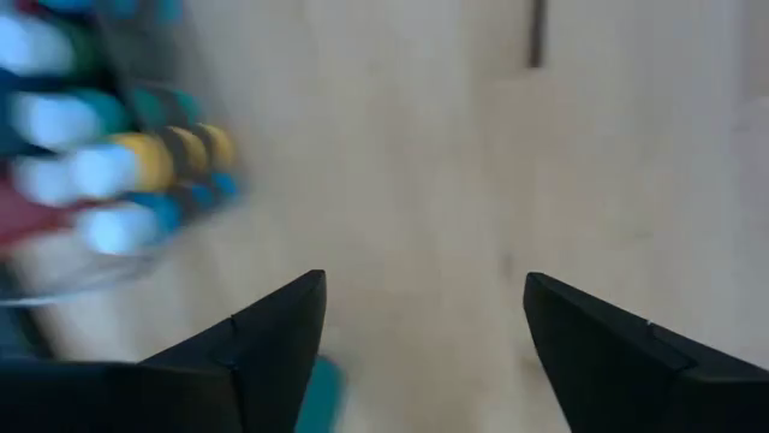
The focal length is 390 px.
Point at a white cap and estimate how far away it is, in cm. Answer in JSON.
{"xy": [115, 227], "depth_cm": 21.6}
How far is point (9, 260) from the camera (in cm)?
39.3
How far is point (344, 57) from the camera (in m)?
0.259
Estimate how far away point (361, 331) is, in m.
0.322
